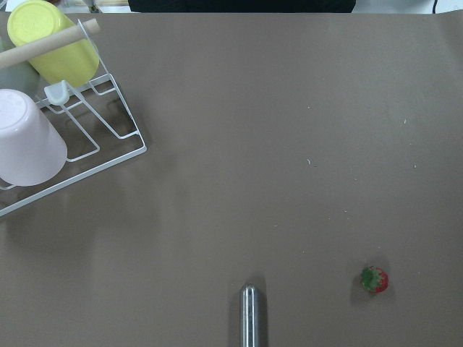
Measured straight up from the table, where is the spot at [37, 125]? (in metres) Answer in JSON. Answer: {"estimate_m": 0.144}
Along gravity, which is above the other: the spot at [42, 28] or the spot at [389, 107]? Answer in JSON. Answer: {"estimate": "spot at [42, 28]"}
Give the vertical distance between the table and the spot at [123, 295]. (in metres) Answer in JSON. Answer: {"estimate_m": 0.000}
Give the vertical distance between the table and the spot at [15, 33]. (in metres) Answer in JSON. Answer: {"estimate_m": 0.159}
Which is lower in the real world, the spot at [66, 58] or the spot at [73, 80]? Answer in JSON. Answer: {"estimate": "spot at [73, 80]"}
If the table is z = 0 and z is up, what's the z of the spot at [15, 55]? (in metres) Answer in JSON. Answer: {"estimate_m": 0.173}
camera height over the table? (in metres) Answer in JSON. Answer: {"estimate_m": 0.446}
